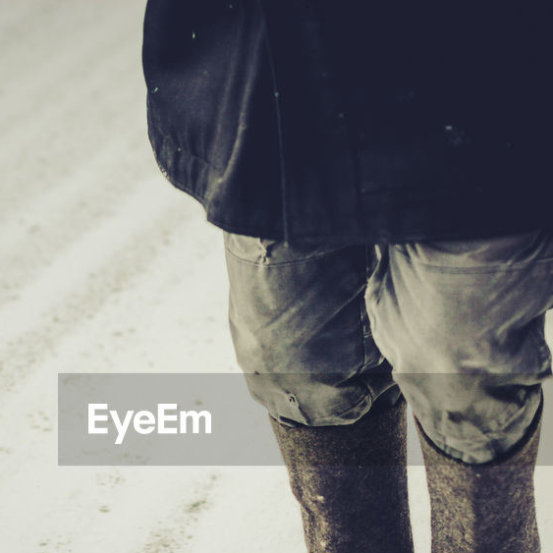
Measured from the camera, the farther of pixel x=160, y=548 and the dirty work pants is pixel x=160, y=548.
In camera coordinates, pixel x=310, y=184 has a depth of 1.49 m.
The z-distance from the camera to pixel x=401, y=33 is 1.42 m.
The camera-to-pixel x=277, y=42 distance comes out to 1.45 m.
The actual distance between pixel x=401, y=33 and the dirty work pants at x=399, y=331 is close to 0.33 m.
